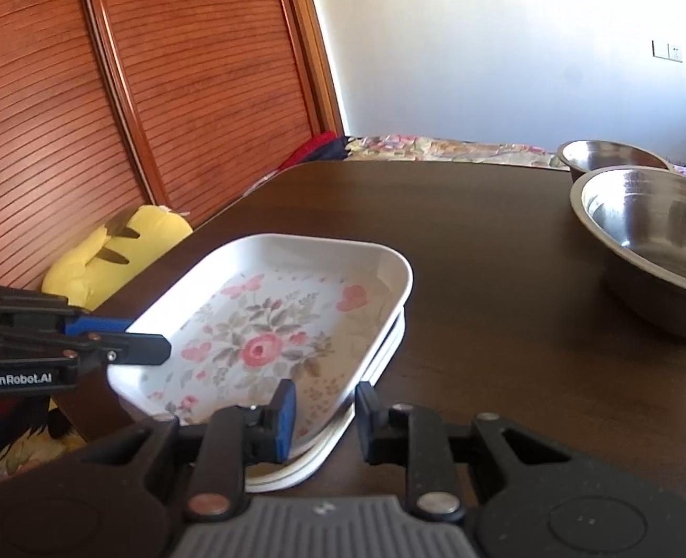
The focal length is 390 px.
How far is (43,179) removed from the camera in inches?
24.57

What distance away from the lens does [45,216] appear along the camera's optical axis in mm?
645

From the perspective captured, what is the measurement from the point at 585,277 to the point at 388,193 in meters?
0.230

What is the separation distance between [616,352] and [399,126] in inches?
85.58

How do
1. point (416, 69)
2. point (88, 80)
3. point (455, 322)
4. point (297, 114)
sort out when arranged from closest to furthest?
point (455, 322) < point (88, 80) < point (297, 114) < point (416, 69)

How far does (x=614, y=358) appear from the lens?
17.8cm

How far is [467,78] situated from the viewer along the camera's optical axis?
69.91 inches

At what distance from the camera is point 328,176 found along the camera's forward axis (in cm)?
49.6

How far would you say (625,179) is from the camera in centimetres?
22.7

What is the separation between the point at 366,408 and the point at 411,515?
0.163ft

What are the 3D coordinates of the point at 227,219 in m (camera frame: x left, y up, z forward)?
(0.136, 0.071, 0.441)

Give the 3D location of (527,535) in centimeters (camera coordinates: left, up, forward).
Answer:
(-2.9, -3.8, 4.4)

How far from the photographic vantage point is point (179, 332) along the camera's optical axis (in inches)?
7.29

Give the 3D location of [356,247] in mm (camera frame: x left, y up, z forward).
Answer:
(-6, 15, 189)

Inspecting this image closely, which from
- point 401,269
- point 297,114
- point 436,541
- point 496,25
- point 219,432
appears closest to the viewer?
point 436,541

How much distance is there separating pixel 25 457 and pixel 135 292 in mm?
521

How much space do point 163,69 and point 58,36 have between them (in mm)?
301

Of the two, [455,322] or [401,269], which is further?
[455,322]

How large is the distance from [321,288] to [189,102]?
92.3 centimetres

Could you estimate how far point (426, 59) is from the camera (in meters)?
1.821

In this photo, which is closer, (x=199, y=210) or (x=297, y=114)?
(x=199, y=210)

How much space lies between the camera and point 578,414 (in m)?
0.158

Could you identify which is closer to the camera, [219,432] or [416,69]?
[219,432]
